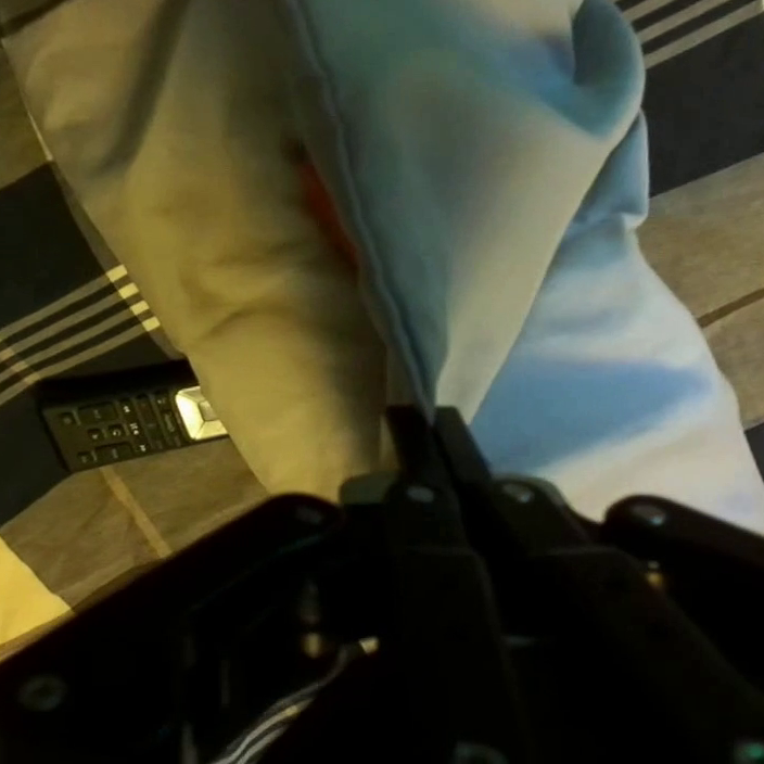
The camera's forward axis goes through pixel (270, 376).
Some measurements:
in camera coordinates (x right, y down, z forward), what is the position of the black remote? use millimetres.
[-81, 25, 423]
